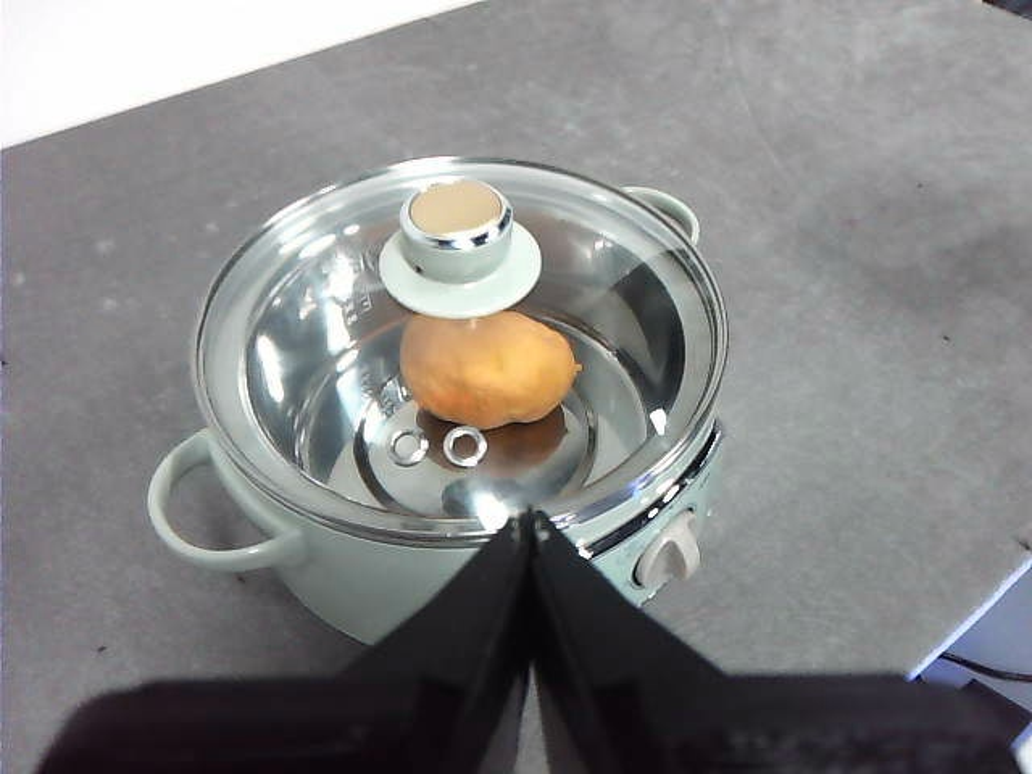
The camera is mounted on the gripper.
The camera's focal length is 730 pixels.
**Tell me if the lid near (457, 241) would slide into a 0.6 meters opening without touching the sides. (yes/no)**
yes

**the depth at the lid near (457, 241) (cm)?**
29.2 centimeters

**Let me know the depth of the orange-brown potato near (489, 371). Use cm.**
37.0 centimeters

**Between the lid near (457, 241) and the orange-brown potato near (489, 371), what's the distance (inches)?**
3.7 inches

